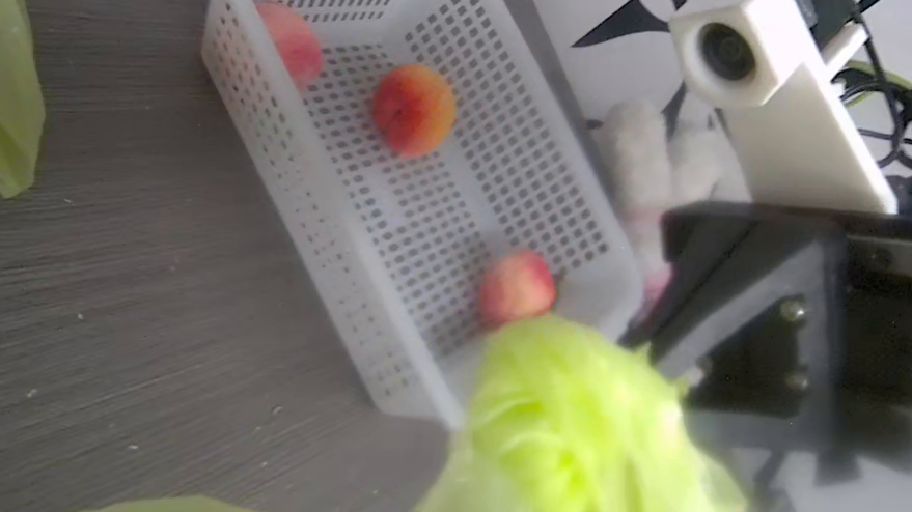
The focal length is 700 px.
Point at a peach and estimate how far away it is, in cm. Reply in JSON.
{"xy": [412, 96], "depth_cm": 54.7}
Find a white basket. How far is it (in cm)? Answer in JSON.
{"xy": [398, 226], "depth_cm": 55.5}
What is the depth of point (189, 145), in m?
0.45
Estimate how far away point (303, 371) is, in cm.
44.3
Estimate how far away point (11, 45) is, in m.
0.32
